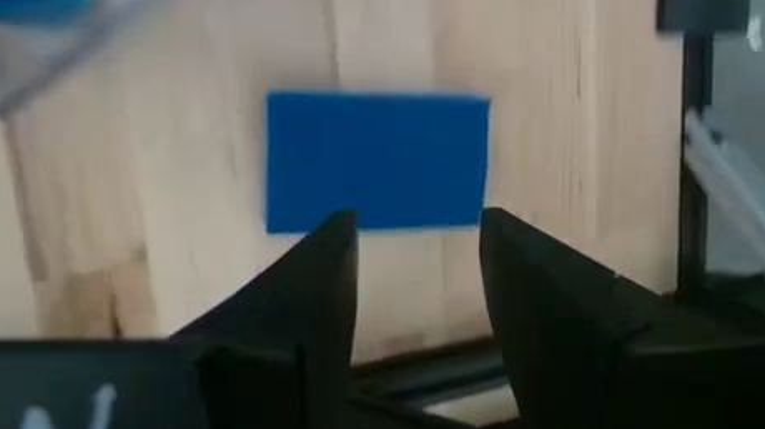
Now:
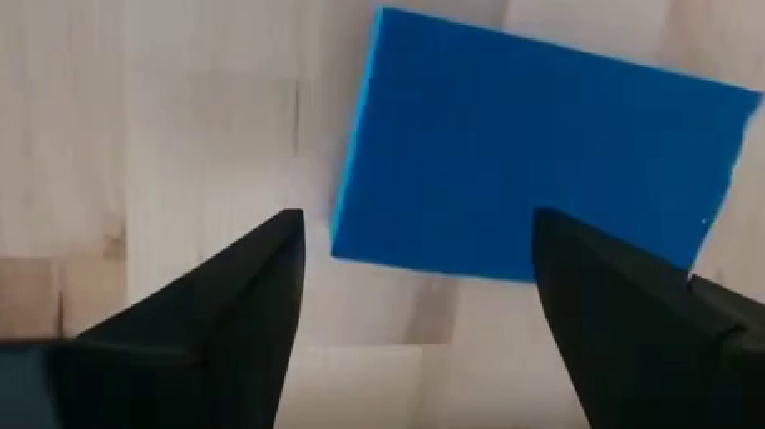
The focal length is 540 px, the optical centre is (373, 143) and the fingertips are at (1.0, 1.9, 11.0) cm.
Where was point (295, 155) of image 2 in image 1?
[235, 181]
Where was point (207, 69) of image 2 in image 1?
[178, 140]
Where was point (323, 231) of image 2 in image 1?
[260, 221]
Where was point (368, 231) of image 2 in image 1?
[291, 216]
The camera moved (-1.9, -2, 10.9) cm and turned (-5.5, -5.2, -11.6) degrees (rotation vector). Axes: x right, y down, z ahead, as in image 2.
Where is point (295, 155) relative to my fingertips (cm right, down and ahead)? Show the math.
Same point in image 1: (235, 181)
Lens distortion: small
With the camera's turn undone = (235, 181) rotated by (5.5, 5.2, 11.6) degrees = (286, 106)
Parallax in y = 106 - 155 = -49 px
Pixels from centre = 106 - 143 = -37 px
Depth = (focal length · move down - pixels from centre · move ahead) / parallax = (540 · (-2) - (-37) · 10.9) / (-49) = (-1080 - (-403.3)) / (-49) = -676.7 / (-49) = 13.8 cm
Right of the camera = (x - centre x) · depth / focal length = (295 - 373) · 13.8 / 540 = -2.0 cm
Down from the camera = (y - centre y) · depth / focal length = (155 - 143) · 13.8 / 540 = 0.3 cm
Offset = (right, down, depth) - fingertips = (-2.0, 0.3, 13.8) - (1.0, 1.9, 11.0) = (-3.0, -1.6, 2.8) cm
Between the fingers? no
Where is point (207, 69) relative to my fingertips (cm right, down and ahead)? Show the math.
Same point in image 1: (178, 140)
Lens distortion: small
With the camera's turn undone = (178, 140) rotated by (5.5, 5.2, 11.6) degrees = (240, 55)
Parallax in x = 240 - 207 = 33 px
Pixels from centre = 240 - 373 = -133 px
Depth = (focal length · move right - pixels from centre · move ahead) / parallax = (540 · (-1.9) - (-133) · 10.9) / 33 = (-1026 - (-1449.7)) / 33 = 423.7 / 33 = 12.8 cm
Right of the camera = (x - centre x) · depth / focal length = (207 - 373) · 12.8 / 540 = -3.9 cm
Down from the camera = (y - centre y) · depth / focal length = (69 - 143) · 12.8 / 540 = -1.8 cm
Offset = (right, down, depth) - fingertips = (-3.9, -1.8, 12.8) - (1.0, 1.9, 11.0) = (-4.9, -3.7, 1.8) cm
Between the fingers? no
